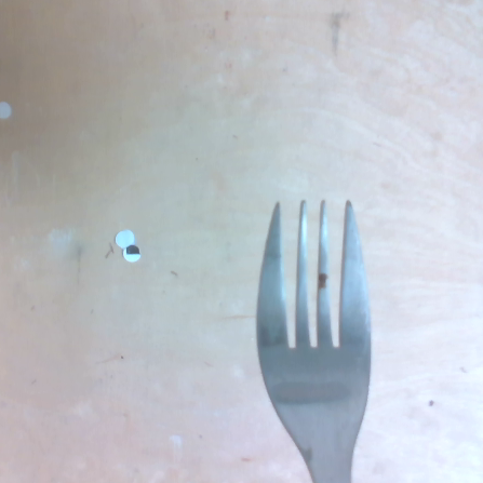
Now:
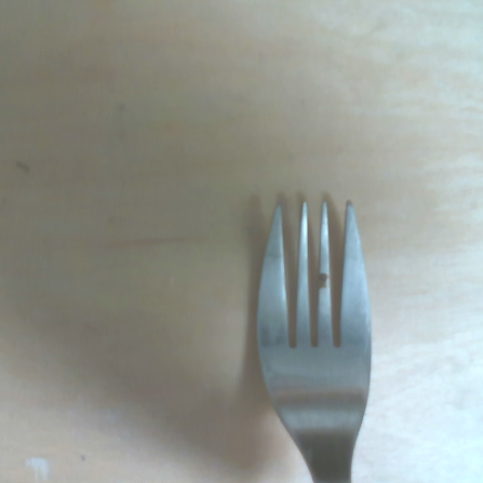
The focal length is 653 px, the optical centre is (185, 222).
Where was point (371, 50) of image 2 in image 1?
[365, 220]
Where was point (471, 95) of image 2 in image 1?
[419, 246]
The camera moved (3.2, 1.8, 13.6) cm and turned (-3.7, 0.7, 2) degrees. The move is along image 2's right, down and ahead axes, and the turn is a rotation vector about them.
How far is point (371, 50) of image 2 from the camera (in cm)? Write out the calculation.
Match in image 1: (365, 220)
Lens distortion: small
With the camera's turn undone = (365, 220) rotated by (3.7, -0.7, -2) degrees = (356, 172)
Shift in y = 172 - 50 = 122 px
Pixels from centre = 172 - 222 = -50 px
Depth = (focal length * move down - pixels from centre * move ahead) / shift = (653 * 1.8 - (-50) * 13.6) / 122 = (1175.4 - (-680)) / 122 = 1855.4 / 122 = 15.2 cm
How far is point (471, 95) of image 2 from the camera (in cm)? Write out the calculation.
Match in image 1: (419, 246)
Lens distortion: small
With the camera's turn undone = (419, 246) rotated by (3.7, -0.7, -2) degrees = (410, 196)
Shift in y = 196 - 95 = 101 px
Pixels from centre = 196 - 222 = -26 px
Depth = (focal length * move down - pixels from centre * move ahead) / shift = (653 * 1.8 - (-26) * 13.6) / 101 = (1175.4 - (-353.6)) / 101 = 1529 / 101 = 15.1 cm
